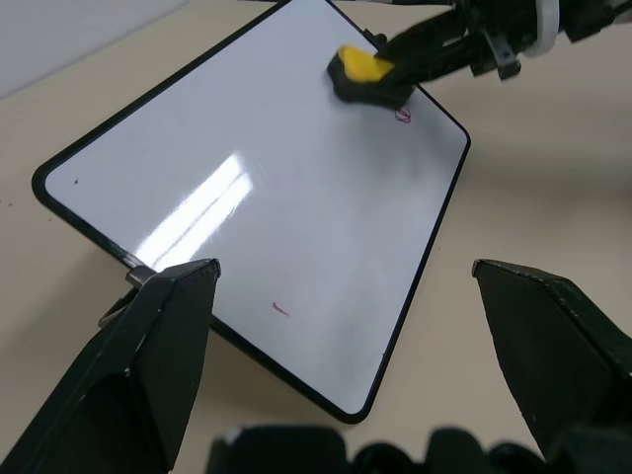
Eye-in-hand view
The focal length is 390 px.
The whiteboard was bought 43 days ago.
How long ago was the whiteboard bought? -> 43 days ago
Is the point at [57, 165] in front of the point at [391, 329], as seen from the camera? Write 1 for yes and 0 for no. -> 1
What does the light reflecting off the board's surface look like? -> It is a bright white glare streak split lengthwise by a thin darker line.
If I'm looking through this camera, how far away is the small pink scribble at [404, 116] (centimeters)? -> 31.5 cm.
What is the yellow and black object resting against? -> It is resting against the surface of the whiteboard.
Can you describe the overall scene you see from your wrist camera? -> A whiteboard with a black border and rounded corners lies at an angle over a beige surface. Another dark robotic gripper reaches in from the upper right, holding a yellow and black eraser against the board. Your own dark gripper jaws are visible at the lower left and lower right.
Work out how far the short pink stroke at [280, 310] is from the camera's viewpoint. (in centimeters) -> 20.0 cm.
